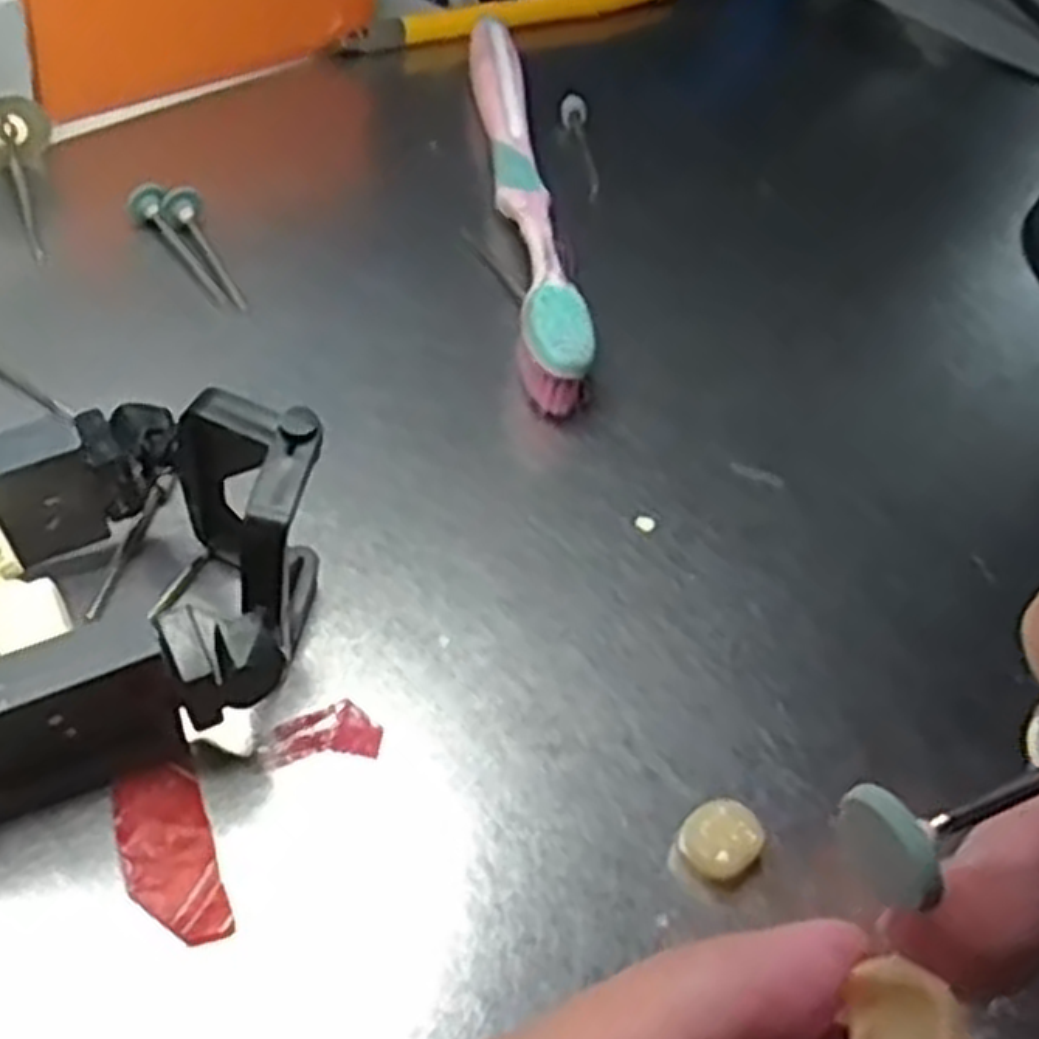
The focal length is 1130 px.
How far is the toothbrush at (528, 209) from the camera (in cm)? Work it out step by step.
Edge pixels: (498, 19), (566, 419)
Physical size parallel to the image plane ≈ 10.7 cm
Size in pixels = √((566 - 498)² + (419 - 19)²) = 406 px
Depth = focal length · physical size / size in pixels = 1130 · 10.7 / 406 = 29.8 cm
